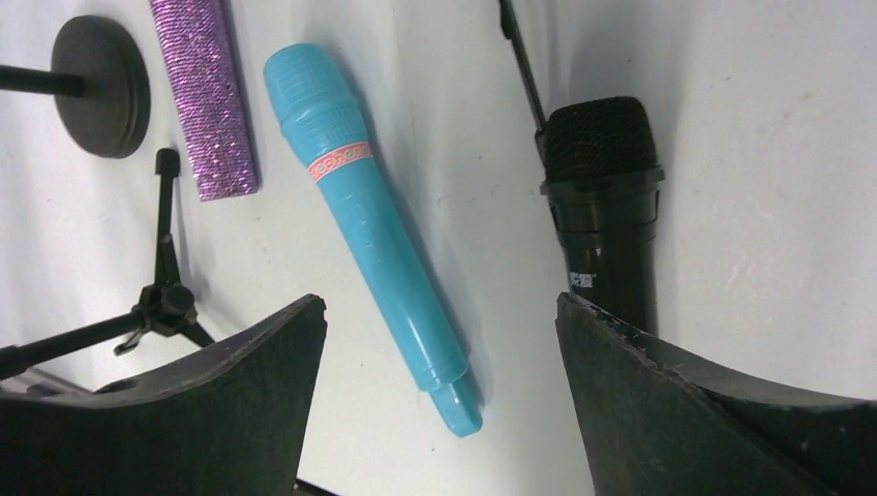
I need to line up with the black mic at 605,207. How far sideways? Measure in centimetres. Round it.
Should be 6 cm to the right.

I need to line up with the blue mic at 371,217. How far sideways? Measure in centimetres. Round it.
Should be 4 cm to the left.

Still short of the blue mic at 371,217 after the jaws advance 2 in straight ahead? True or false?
True.

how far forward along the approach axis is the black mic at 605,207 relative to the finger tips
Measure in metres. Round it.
0.04 m ahead.

